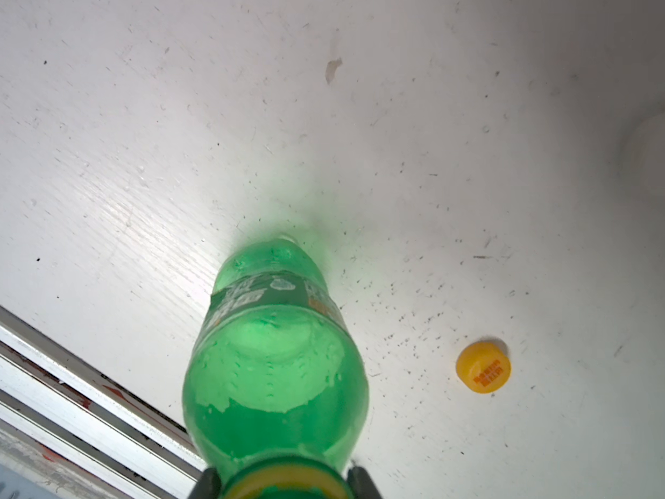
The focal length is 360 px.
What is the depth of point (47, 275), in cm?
20.9
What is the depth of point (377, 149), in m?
0.194
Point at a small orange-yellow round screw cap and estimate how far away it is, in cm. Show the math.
Pixel: (482, 366)
Edges: (466, 385), (501, 350)
Span in the image = √((501 − 466)² + (385 − 350)²) = 49 px
Actual span ≈ 3.0 cm
Depth = focal length × actual span / span in the image = 360 × 3.0 / 49 = 22.0 cm
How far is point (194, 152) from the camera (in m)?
0.191
